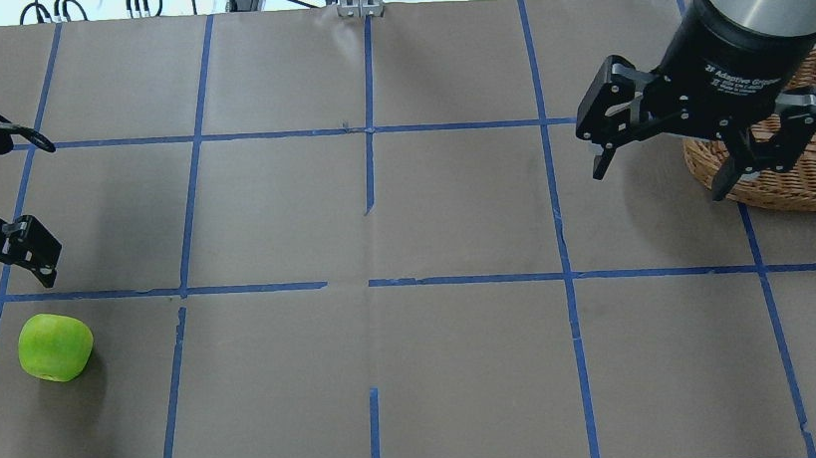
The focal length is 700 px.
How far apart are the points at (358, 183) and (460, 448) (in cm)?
37.8
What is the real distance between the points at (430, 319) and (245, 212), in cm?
29.1
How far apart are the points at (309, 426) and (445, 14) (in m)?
0.658
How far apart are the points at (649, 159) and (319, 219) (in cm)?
45.2
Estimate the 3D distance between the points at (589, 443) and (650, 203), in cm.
33.2
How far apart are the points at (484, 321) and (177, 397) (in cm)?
38.4
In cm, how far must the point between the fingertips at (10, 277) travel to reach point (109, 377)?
16.9
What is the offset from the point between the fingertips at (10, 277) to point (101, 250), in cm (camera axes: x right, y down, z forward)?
3.7, -4.0, 16.9
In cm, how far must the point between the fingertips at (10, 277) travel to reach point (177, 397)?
23.0
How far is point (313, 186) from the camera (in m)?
0.949
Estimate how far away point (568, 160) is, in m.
0.940
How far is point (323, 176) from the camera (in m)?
0.953
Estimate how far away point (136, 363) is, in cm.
85.9
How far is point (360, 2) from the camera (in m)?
1.043
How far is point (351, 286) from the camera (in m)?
0.882
